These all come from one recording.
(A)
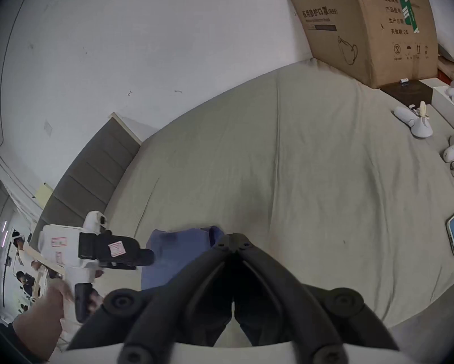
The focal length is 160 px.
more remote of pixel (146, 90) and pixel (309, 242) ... pixel (146, 90)
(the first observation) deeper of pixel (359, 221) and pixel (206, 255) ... pixel (359, 221)
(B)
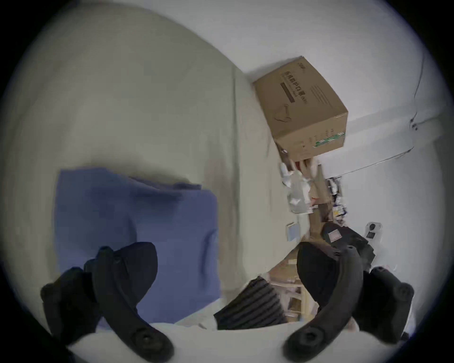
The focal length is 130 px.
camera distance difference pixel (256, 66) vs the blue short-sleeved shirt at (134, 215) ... 65.4 centimetres
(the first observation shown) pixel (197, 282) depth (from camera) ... 6.4 centimetres
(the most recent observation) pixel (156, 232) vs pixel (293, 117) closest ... pixel (156, 232)
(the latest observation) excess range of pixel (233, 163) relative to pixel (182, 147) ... 11.0 centimetres
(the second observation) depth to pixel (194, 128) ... 26.5 centimetres
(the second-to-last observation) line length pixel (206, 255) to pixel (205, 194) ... 36.0 centimetres
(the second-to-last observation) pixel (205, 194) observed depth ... 44.2 centimetres
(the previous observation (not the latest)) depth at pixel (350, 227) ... 21.4 centimetres
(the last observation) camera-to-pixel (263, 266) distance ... 33.2 centimetres
